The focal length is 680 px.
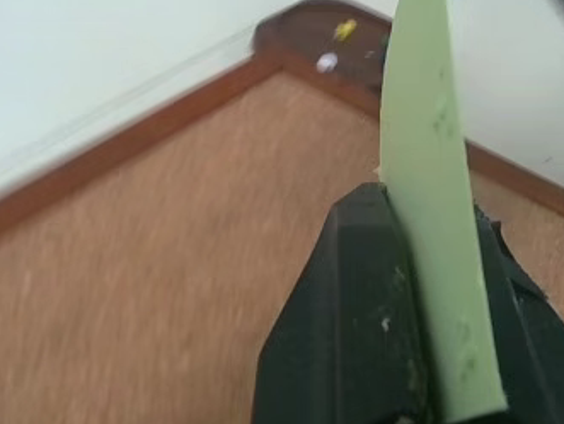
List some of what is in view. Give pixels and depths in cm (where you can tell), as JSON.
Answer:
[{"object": "brown tray", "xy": [297, 28], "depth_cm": 39.0}, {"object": "green note", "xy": [426, 74]}]

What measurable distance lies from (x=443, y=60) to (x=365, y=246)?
0.02 m

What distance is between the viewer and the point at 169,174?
0.895 ft

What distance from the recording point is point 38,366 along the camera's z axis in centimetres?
20.5

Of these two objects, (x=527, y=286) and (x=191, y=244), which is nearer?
(x=527, y=286)

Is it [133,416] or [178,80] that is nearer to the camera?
[133,416]

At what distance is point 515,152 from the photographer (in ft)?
1.11

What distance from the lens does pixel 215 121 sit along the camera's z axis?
0.30 metres

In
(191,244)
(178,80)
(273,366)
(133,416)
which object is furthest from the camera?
(178,80)

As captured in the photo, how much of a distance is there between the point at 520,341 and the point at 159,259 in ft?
0.62

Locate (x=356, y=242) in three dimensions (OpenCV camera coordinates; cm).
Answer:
(0.8, 0.3, 7.4)

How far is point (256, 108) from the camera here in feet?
1.05

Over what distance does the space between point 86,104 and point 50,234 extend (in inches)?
3.26

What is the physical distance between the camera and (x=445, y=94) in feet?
0.23

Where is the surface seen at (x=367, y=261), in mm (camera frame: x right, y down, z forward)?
(9, 5, 72)

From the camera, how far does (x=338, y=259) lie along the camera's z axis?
0.238 ft

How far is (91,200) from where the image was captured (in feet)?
0.84

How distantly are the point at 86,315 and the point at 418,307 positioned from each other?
16.7 cm
